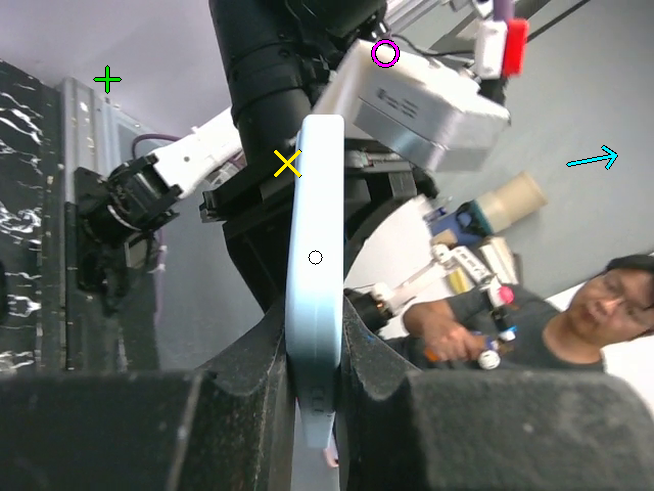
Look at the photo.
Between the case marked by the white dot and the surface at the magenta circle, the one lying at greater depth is the surface at the magenta circle.
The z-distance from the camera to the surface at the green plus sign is 67.5 cm.
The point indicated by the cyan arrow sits 225.9 cm from the camera.
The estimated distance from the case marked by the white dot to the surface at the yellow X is 9.6 cm.
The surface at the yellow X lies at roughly 17.5 cm from the camera.
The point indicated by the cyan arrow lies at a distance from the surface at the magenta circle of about 274.4 cm.
